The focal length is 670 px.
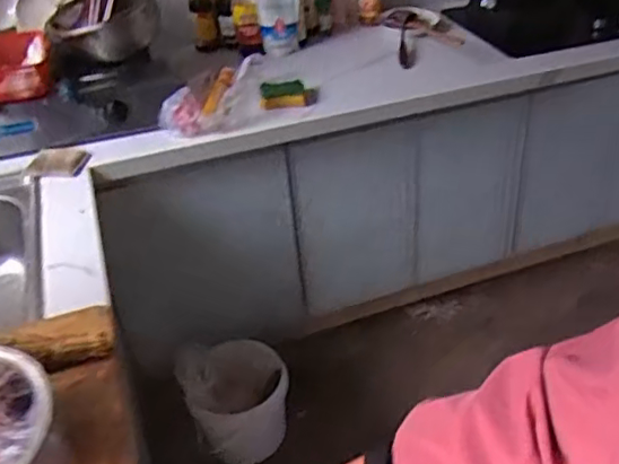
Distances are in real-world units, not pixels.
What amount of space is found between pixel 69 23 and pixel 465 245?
4.240 ft

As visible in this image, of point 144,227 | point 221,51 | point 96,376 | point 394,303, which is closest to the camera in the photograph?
point 96,376

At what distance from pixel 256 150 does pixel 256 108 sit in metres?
0.10

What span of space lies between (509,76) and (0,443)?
141.5 cm

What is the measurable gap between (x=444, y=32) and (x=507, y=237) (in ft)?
2.38

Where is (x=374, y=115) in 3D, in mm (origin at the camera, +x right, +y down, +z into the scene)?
(158, -279, 1574)

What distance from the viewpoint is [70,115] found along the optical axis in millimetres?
1487

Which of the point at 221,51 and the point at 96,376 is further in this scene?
the point at 221,51

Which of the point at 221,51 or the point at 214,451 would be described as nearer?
the point at 214,451

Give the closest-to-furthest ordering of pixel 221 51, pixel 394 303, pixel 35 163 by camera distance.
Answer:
pixel 35 163
pixel 221 51
pixel 394 303

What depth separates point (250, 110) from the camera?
1.53m

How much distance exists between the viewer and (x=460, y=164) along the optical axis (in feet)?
6.07

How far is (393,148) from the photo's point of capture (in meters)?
1.71

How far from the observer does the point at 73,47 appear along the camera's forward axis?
1530 millimetres

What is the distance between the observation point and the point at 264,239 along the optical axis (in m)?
1.79

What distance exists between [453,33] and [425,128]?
0.30 m

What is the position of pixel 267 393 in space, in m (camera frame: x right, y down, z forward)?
(-0.103, 0.408, 1.723)

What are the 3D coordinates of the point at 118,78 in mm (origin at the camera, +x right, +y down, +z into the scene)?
(-424, -346, 1519)

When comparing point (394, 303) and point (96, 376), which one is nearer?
point (96, 376)

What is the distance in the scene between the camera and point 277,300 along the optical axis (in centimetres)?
195.3

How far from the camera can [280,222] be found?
5.828 feet

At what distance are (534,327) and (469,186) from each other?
1.841ft

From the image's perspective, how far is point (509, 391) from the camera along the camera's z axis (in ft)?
1.48
